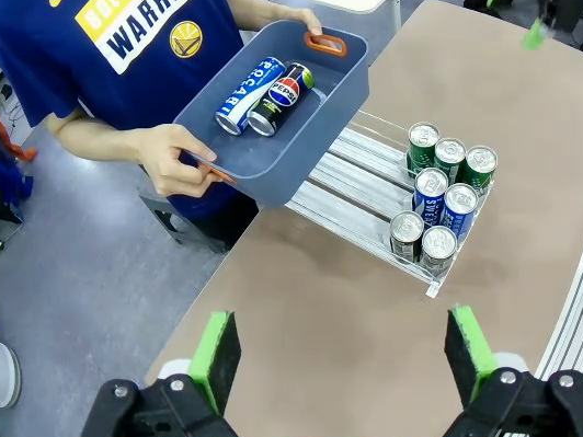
**Which direction should a lid resting on the blue-and-white can at 459,198 be shifted in the image to cover the blue can at 230,116 instead, left or right?**
Left.

**If the black can at 274,107 were pushed directly away from the blue-and-white can at 459,198, would it move to the right or left in the image?**
Left.

